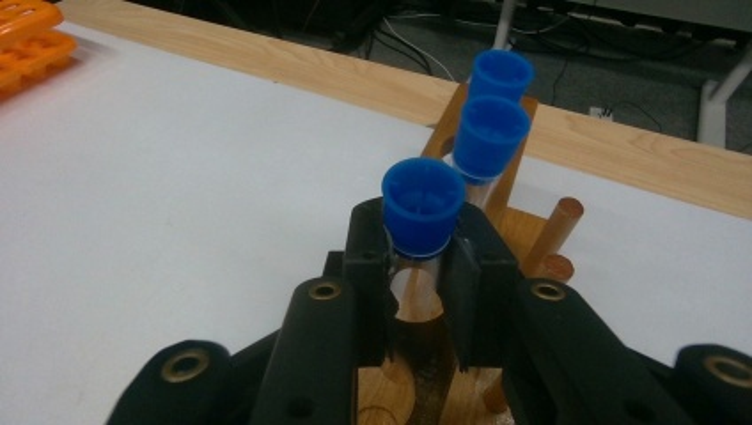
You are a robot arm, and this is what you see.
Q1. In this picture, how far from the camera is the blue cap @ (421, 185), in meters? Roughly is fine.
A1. 0.09 meters

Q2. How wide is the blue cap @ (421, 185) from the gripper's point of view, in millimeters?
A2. 16 millimeters

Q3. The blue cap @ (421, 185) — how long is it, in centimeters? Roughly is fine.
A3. 2 centimeters

